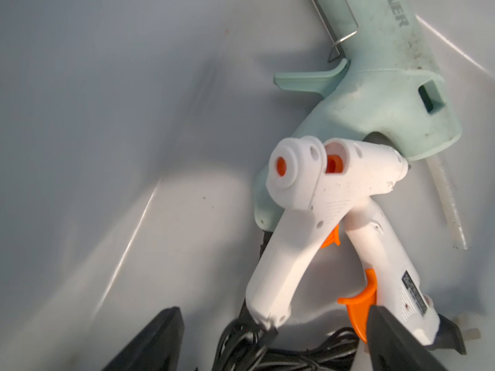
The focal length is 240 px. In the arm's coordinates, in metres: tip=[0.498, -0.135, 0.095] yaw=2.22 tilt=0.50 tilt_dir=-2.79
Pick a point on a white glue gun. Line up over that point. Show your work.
White glue gun: pixel (325, 179)
Going straight down, the gripper lands at: (267, 273)
Gap right in the picture ≈ 0.024 m
Gap up in the picture ≈ 0.048 m
Picture right, in the arm's axes = (cos(yaw), sin(yaw)) = (cos(2.22), sin(2.22)) = (-0.605, 0.797)
Picture up, in the arm's axes = (-sin(yaw), cos(yaw)) = (-0.797, -0.605)
Move = gap right × picture right + gap up × picture up = 0.024 × (-0.605, 0.797) + 0.048 × (-0.797, -0.605) = (-0.053, -0.010) m
Target = tip + move = (0.498, -0.135) + (-0.053, -0.010) = (0.445, -0.145) m
Distance to move = √((-0.053)² + (-0.010)²) = 0.054 m
Lined up to begin with (within 0.02 m)? 0.054 ≥ 0.02, so no
